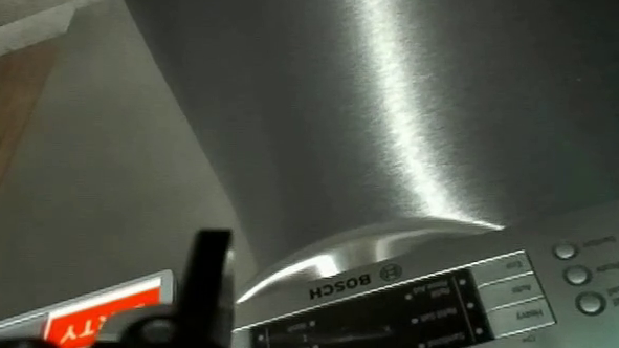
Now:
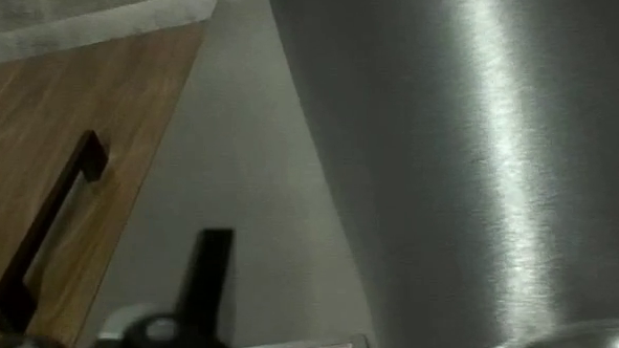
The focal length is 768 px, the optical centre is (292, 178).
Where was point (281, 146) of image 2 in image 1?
[121, 132]
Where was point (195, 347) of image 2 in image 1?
on the gripper
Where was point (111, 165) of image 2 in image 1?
out of view
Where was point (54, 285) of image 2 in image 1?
out of view
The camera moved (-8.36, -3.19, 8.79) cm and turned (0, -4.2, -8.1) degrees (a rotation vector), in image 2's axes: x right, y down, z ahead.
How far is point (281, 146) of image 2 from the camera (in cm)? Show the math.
In image 1: (121, 132)
Lens distortion: small
Corrected for the turn = (121, 132) rotated by (0, 4.2, 8.1) degrees = (187, 113)
Shift in x = 187 - 281 = -94 px
Pixels from centre = 187 - 292 = -105 px
Depth = (focal length * move right - pixels from centre * move ahead) / shift = (768 * (-8.36) - (-105) * 8.79) / (-94) = (-6420.48 - (-922.95)) / (-94) = -5497.53 / (-94) = 58.5 cm
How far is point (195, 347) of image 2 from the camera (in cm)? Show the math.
In image 1: it moves with the camera, so can't triangulate
Depth by eye ≈ 11.1 cm
